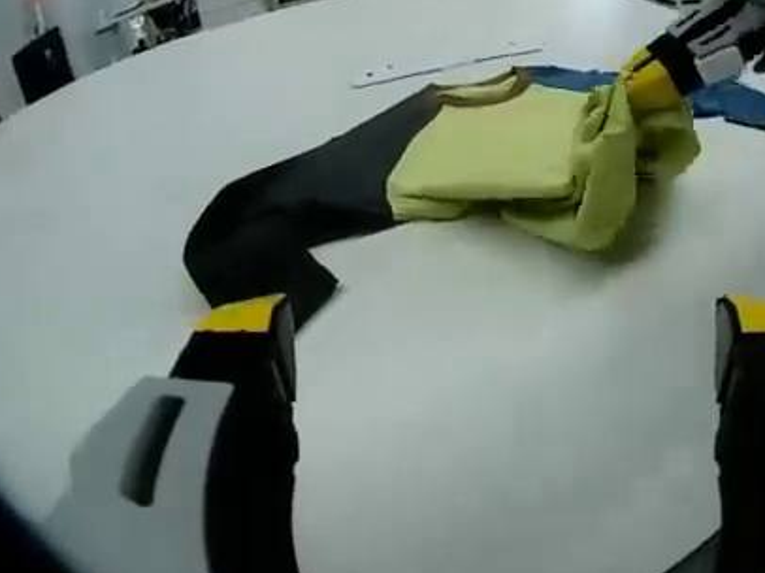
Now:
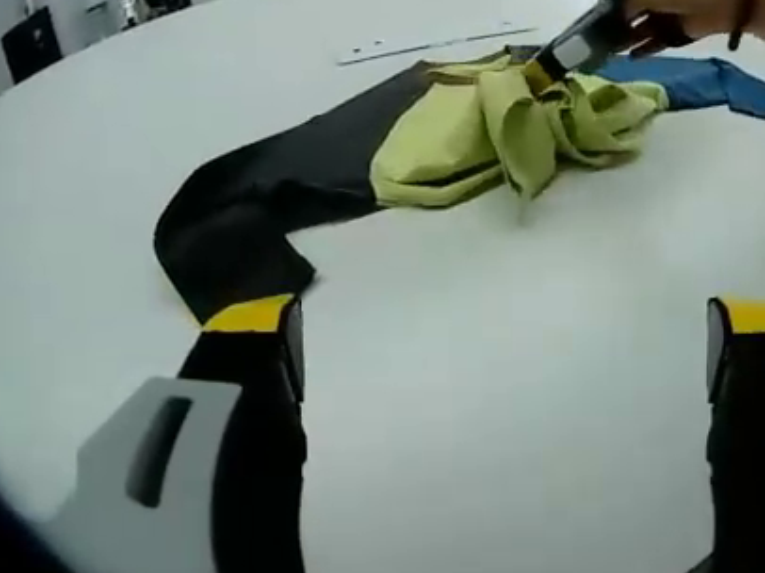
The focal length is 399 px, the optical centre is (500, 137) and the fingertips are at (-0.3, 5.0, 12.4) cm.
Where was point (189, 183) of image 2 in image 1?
[215, 202]
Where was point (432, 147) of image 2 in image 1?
[445, 166]
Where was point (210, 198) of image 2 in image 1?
[236, 216]
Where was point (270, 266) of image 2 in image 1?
[294, 278]
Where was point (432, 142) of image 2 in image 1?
[445, 160]
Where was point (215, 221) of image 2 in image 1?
[242, 237]
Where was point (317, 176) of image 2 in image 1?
[336, 194]
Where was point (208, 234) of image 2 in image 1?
[235, 249]
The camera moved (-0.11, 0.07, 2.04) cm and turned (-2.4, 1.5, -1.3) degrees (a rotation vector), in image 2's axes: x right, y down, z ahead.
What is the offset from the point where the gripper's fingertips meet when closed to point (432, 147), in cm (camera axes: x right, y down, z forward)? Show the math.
Same point in image 1: (445, 166)
Lens distortion: small
Without the rotation = (445, 166) rotated by (2.4, -1.5, 1.3) degrees = (434, 148)
Parallax in x = 434 − 432 = 2 px, too small to triangulate
Depth ≈ 32.7 cm
Right of the camera = (x − centre x) × depth ÷ focal length = (432 − 500) × 32.7 ÷ 399 = -5.6 cm
Down from the camera = (y − centre y) × depth ÷ focal length = (147 − 137) × 32.7 ÷ 399 = 0.8 cm
Offset = (right, down, depth) − fingertips = (-5.6, 0.8, 32.7) − (-0.3, 5.0, 12.4) = (-5.3, -4.2, 20.3) cm
If I closed now, would that point be between the fingertips? no
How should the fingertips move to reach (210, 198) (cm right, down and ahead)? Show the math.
Same point in image 1: (236, 216)
Lens distortion: too large to triangulate
Depth ≈ 23.8 cm
Right of the camera ≈ -21.8 cm
Down from the camera ≈ 4.6 cm
Offset = (right, down, depth) − fingertips = (-21.8, 4.6, 23.8) − (-0.3, 5.0, 12.4) = (-21.5, -0.4, 11.4) cm
If I closed now, would that point be between the fingertips? no
